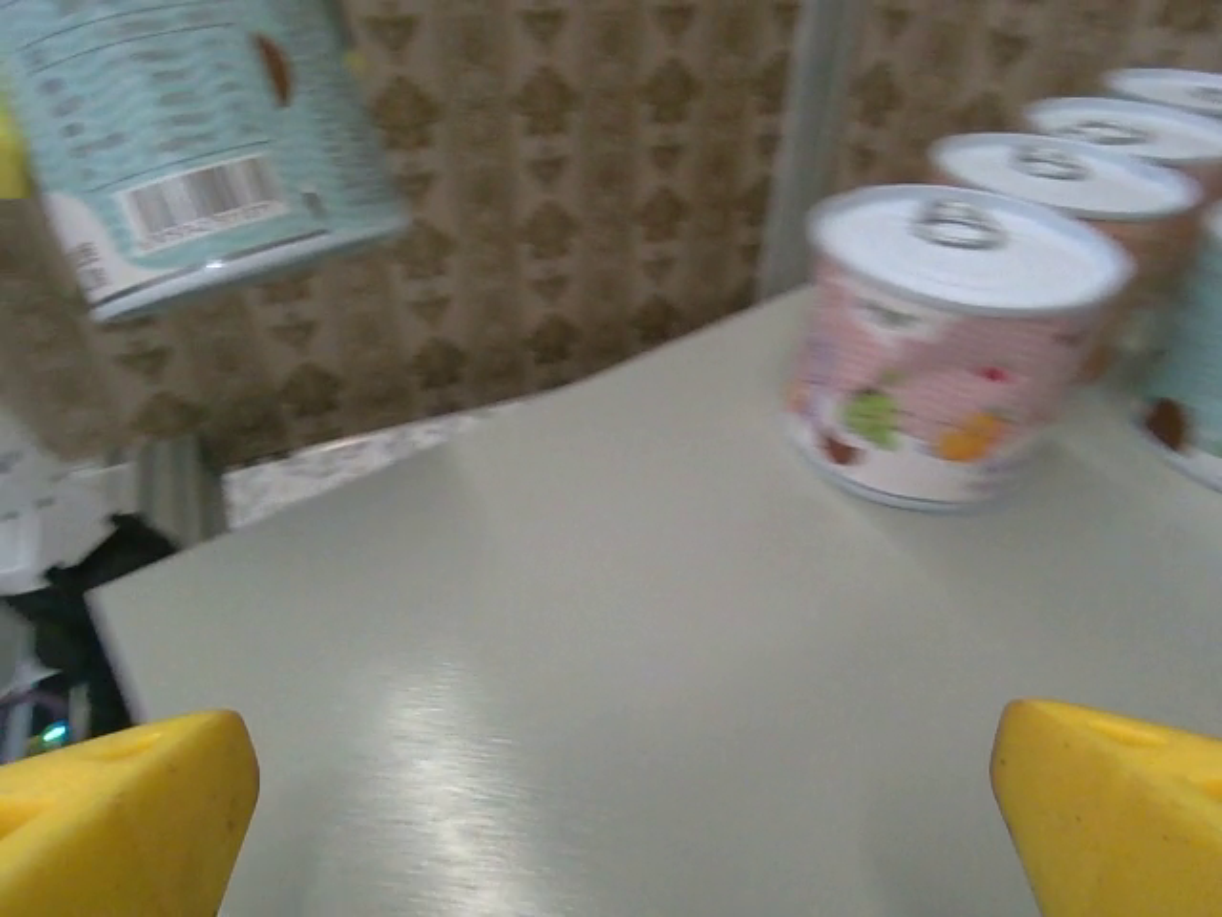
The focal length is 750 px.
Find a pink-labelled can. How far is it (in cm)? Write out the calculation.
Position in the image: (961, 297)
Opposite edges: (807, 333), (1079, 364)
Span in the image = sqrt((1079 - 807)^2 + (364 - 333)^2) = 274 px
Real span ≈ 6.4 cm
Distance from the camera = focal length * real span / span in the image = 750 * 6.4 / 274 = 17.5 cm
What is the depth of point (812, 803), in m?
0.134
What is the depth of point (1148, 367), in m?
0.228
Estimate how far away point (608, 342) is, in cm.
95.2
